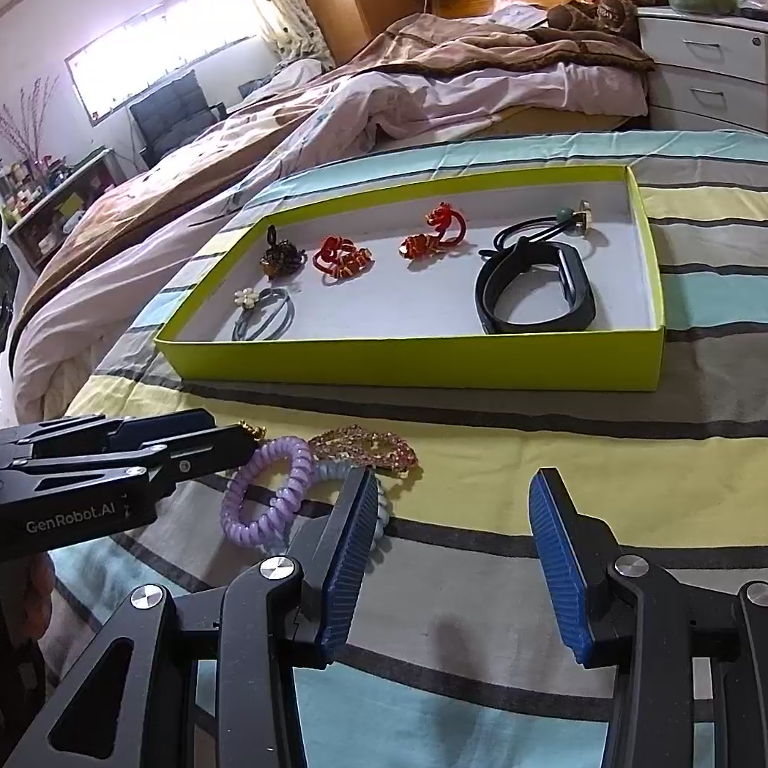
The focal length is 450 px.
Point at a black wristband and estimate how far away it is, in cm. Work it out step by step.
Pixel: (512, 261)
Opposite edges: (475, 286), (589, 283)
Size in pixels = sqrt((589 - 475)^2 + (286 - 283)^2) = 114 px
Actual size: about 5.4 cm
Depth = focal length * actual size / size in pixels = 450 * 5.4 / 114 = 21.3 cm
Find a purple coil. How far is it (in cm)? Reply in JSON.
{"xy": [268, 529], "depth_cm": 15.6}
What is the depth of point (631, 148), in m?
0.324
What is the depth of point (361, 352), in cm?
18.9
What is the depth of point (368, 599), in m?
0.141
